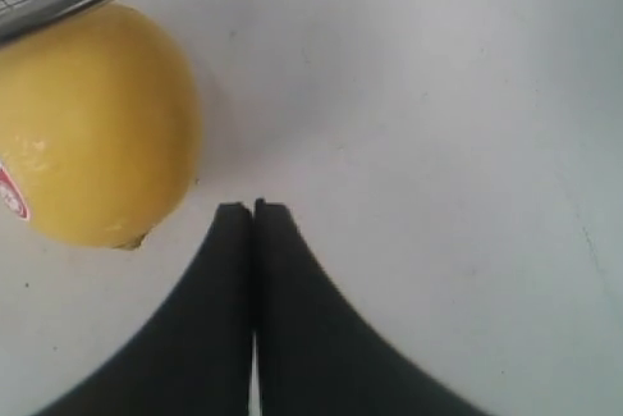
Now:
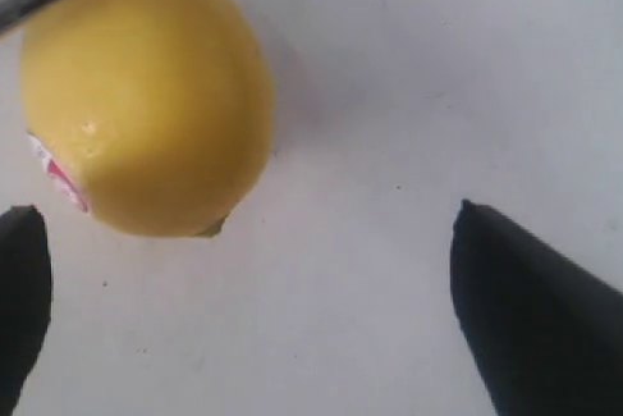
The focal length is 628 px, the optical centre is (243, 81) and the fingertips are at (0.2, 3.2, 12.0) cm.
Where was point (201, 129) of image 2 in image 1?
[137, 155]
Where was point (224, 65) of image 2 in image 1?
[164, 102]
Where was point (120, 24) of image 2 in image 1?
[79, 60]
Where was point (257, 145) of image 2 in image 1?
[182, 172]
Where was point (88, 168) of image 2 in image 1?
[33, 179]
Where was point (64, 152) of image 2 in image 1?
[13, 164]
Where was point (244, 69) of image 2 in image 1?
[180, 107]
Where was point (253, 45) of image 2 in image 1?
[191, 86]
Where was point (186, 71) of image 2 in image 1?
[131, 104]
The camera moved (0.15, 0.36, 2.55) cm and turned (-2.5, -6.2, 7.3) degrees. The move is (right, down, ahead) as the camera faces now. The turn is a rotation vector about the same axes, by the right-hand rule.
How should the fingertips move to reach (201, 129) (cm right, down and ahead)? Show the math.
In image 1: (137, 155)
Lens distortion: small, but there's too little parallax to triangulate reliably
Depth by eye ≈ 13.0 cm
Right of the camera = (x − centre x) × depth ÷ focal length = (201 − 243) × 13.0 ÷ 628 = -0.9 cm
Down from the camera = (y − centre y) × depth ÷ focal length = (129 − 81) × 13.0 ÷ 628 = 1.0 cm
Offset = (right, down, depth) − fingertips = (-0.9, 1.0, 13.0) − (0.2, 3.2, 12.0) = (-1.1, -2.2, 1.0) cm
Between the fingers? no
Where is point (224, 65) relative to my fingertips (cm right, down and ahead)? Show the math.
In image 1: (164, 102)
Lens distortion: small, but there's too little parallax to triangulate reliably
Depth by eye ≈ 13.5 cm
Right of the camera = (x − centre x) × depth ÷ focal length = (224 − 243) × 13.5 ÷ 628 = -0.4 cm
Down from the camera = (y − centre y) × depth ÷ focal length = (65 − 81) × 13.5 ÷ 628 = -0.3 cm
Offset = (right, down, depth) − fingertips = (-0.4, -0.3, 13.5) − (0.2, 3.2, 12.0) = (-0.6, -3.5, 1.5) cm
Between the fingers? no
